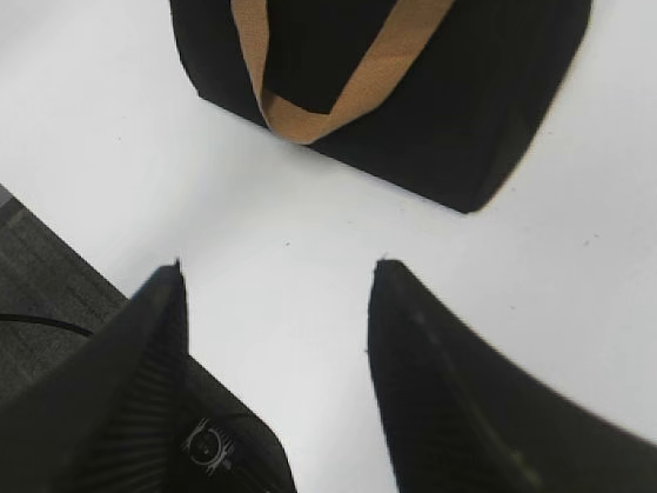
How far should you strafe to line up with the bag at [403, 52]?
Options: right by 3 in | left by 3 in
right by 3 in

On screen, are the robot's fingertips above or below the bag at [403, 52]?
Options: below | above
below

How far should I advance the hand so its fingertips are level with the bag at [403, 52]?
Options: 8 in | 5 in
8 in

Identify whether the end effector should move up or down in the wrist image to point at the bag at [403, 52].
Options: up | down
up

